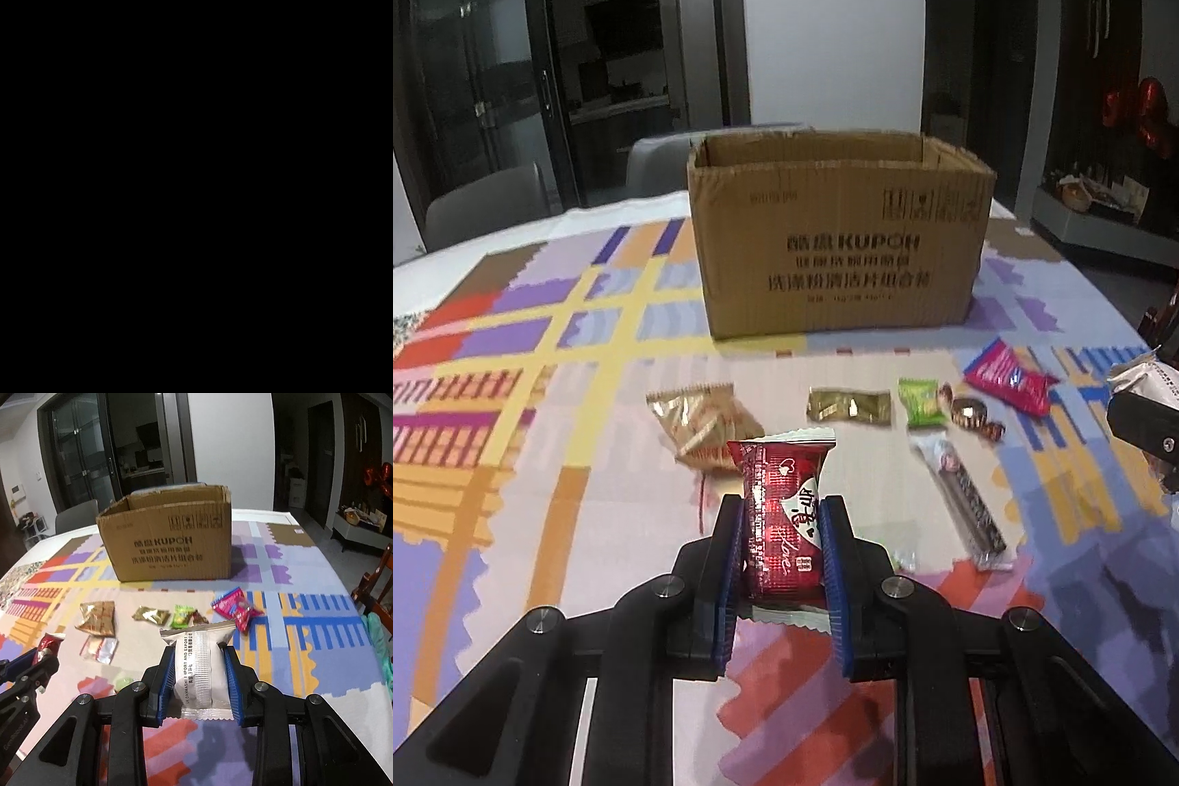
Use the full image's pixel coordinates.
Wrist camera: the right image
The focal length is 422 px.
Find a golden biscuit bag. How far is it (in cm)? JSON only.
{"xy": [705, 426], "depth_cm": 24.4}
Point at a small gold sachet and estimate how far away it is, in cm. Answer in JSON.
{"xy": [851, 406], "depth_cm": 28.9}
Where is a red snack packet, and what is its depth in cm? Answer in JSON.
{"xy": [784, 518], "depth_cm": 10.2}
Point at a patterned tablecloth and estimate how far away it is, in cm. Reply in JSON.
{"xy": [445, 415], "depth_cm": 31.1}
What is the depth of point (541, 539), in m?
0.229
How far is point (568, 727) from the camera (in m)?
0.047
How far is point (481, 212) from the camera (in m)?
0.718
